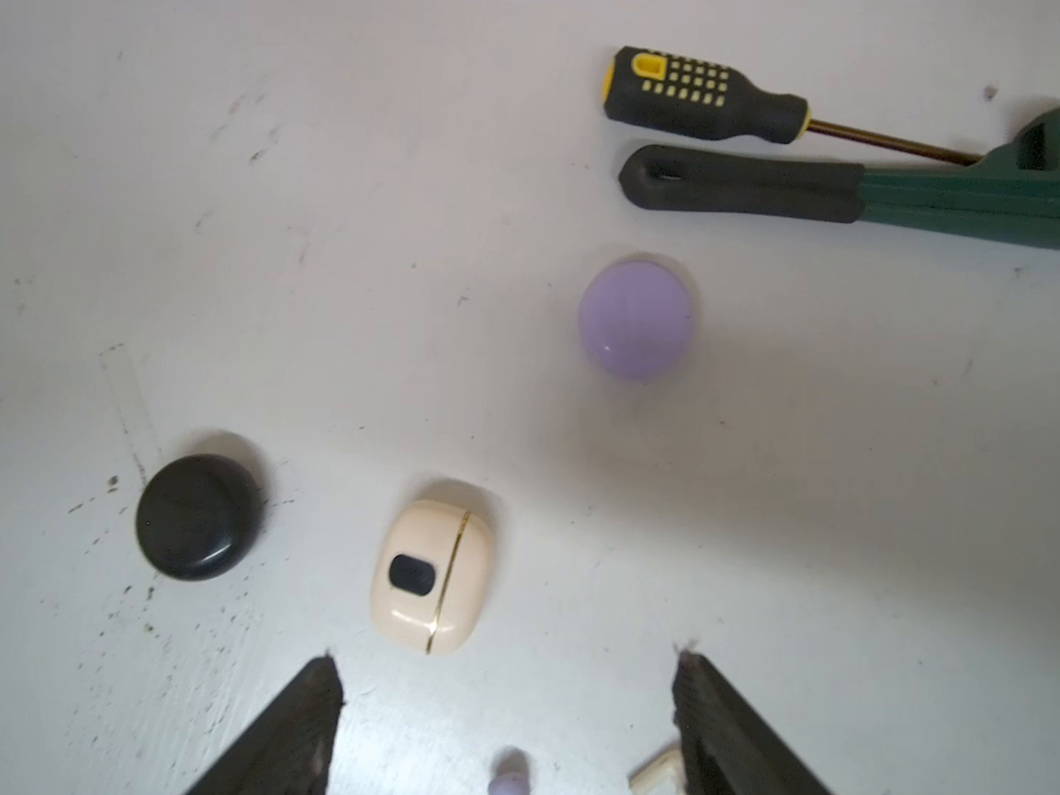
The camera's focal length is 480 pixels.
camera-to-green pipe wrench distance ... 8.2 in.
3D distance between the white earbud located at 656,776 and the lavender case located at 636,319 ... 6.8 in.
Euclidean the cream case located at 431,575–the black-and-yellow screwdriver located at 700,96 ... 8.8 in.
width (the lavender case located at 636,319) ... 2.0 in.
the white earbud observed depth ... 7.5 in.
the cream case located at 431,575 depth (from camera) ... 7.3 in.
